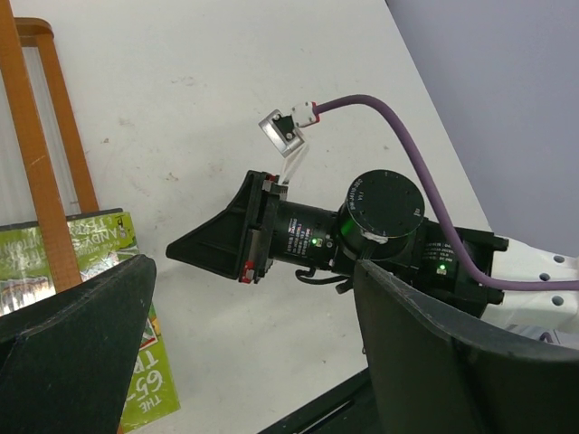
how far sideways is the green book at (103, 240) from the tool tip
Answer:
About 6.0 in left.
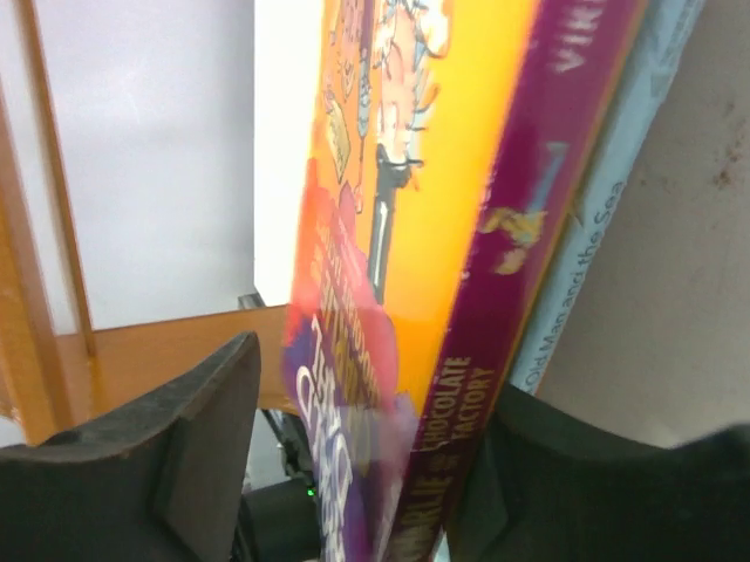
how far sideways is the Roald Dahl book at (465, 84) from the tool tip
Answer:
About 0.7 in right.
